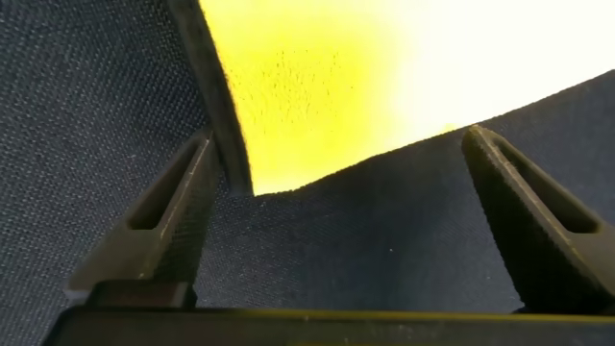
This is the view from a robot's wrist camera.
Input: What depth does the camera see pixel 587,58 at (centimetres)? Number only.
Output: 15.6
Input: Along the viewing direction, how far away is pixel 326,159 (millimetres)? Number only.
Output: 137
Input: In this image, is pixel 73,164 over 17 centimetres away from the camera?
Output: No
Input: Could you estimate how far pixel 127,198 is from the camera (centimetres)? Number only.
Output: 11.9
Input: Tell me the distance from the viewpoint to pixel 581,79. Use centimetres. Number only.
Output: 16.1
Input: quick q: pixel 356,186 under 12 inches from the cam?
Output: Yes
